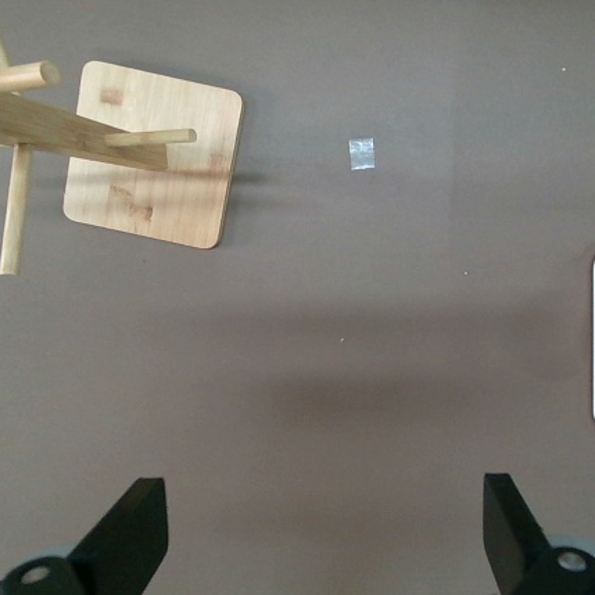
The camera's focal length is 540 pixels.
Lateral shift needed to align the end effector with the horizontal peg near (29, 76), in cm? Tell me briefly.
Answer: 12.2 cm left, roughly.
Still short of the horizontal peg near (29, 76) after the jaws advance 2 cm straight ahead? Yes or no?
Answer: Yes.
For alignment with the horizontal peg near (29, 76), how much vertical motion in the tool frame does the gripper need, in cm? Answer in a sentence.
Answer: Go 14.0 cm up.
